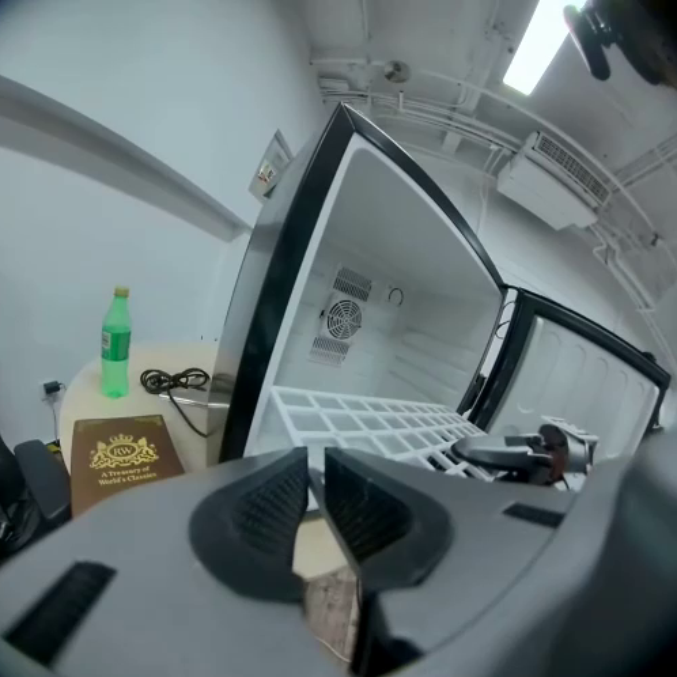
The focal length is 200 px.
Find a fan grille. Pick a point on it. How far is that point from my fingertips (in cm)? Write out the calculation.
Where the fingertips would meet: pixel (331, 437), depth ≈ 11.0 cm
Fan grille: pixel (344, 316), depth ≈ 41.6 cm
Ahead = object depth - fingertip depth = 41.6 - 11.0 = 30.6 cm
Right of the fingertips ≈ 4.9 cm
Down from the fingertips ≈ -11.1 cm
Distance = √(ahead² + right² + down²) = √(30.6² + 4.9² + (-11.1)²) = 32.9 cm
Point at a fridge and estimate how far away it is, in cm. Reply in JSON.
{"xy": [369, 301], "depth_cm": 43.1}
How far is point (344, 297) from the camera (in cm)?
40.4
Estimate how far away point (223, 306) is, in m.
1.619
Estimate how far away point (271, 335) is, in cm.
14.6
